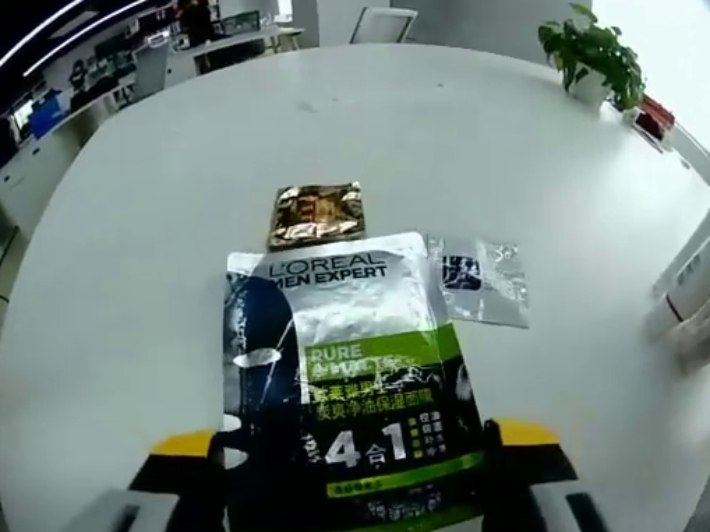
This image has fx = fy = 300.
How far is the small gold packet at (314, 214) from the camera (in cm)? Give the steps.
Actual size ~ 6.2 cm
Endpoints: (273, 220), (361, 208)
Apparent size = sqrt((361 - 273)**2 + (220 - 208)**2) = 89 px
Distance = focal length * actual size / apparent size = 300 * 6.2 / 89 = 20.9 cm
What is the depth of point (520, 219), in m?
0.19
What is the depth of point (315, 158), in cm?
24.5
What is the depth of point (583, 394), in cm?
11.7
